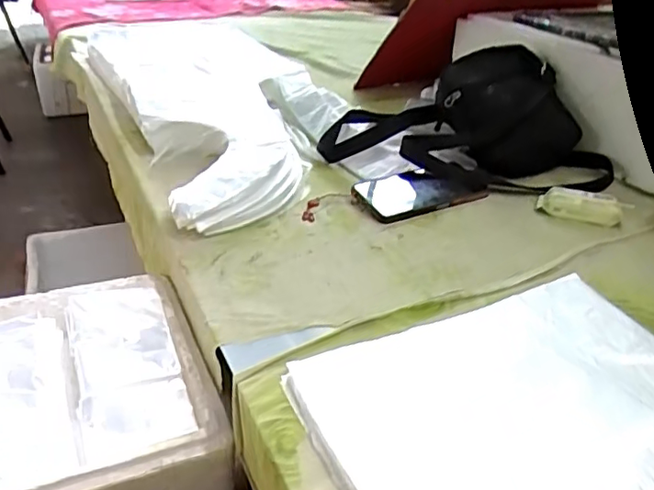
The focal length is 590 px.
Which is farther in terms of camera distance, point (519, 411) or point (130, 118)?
point (130, 118)

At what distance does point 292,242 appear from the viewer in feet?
2.107

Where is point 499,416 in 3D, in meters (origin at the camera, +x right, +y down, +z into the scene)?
(0.121, 0.120, 0.413)

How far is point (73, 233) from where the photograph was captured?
56.26 inches

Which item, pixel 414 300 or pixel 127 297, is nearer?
pixel 414 300

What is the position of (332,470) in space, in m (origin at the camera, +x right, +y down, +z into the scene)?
(0.003, 0.149, 0.387)

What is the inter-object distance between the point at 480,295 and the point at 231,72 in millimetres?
795

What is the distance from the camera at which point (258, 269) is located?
59.4cm

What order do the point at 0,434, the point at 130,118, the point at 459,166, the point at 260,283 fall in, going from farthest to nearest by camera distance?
the point at 130,118
the point at 459,166
the point at 260,283
the point at 0,434

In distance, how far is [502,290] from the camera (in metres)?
0.555

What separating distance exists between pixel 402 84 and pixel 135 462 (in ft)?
2.963

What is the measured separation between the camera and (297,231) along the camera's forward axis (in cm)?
65.9

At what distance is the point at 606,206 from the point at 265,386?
0.455 m

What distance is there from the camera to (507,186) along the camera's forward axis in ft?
2.415

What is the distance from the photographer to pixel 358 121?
834mm

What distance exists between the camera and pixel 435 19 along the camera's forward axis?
0.962 m

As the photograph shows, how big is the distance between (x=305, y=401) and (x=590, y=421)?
0.202m

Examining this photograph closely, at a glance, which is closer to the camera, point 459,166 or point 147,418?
point 147,418

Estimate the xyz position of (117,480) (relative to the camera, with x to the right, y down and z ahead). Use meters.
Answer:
(-0.159, 0.179, 0.445)

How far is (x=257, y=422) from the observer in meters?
0.423

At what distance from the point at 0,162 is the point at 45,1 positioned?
24.93 inches

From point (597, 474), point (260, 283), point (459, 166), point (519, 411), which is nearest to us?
point (597, 474)

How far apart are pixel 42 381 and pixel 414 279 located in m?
0.355
